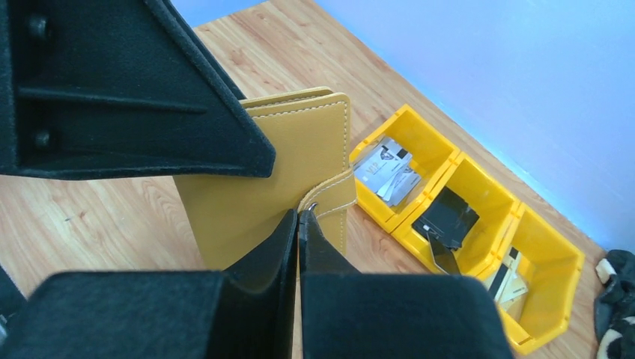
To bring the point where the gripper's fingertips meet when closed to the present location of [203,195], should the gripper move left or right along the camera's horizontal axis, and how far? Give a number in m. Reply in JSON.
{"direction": "left", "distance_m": 0.040}

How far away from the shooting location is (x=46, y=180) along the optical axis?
0.402 metres

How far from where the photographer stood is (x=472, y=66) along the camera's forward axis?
595mm

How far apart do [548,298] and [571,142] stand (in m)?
0.279

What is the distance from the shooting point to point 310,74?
61.6 cm

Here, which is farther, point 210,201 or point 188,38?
point 210,201

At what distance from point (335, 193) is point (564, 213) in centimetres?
67.7

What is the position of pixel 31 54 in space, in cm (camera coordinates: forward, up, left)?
(8.1, 3.1, 7.1)

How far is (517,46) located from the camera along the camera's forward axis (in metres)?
0.532

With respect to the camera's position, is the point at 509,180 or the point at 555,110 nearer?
the point at 555,110

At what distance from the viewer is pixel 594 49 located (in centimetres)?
47.3

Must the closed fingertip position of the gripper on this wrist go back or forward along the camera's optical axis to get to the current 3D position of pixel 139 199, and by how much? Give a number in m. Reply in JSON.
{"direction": "forward", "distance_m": 0.272}

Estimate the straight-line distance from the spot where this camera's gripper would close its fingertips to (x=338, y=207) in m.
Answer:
0.020

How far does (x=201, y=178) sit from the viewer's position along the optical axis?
0.129 metres

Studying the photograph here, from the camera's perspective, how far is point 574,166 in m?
0.576

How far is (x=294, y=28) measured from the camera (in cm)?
66.9

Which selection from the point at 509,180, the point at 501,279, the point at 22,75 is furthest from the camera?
the point at 509,180

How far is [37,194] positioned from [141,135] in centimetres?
40.4

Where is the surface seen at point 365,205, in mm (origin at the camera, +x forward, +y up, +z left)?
(475, -41, -74)

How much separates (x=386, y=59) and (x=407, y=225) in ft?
1.345

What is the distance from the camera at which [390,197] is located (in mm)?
509

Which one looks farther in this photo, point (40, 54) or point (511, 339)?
point (511, 339)

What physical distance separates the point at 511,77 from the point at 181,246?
1.973 feet

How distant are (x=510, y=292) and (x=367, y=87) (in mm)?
436

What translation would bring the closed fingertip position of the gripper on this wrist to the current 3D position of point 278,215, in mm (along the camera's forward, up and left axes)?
(1, 2, 11)

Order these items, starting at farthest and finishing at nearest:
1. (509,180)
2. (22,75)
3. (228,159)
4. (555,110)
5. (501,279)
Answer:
(509,180)
(555,110)
(501,279)
(228,159)
(22,75)

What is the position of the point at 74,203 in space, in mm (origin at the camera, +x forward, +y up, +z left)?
(397, -32, 299)
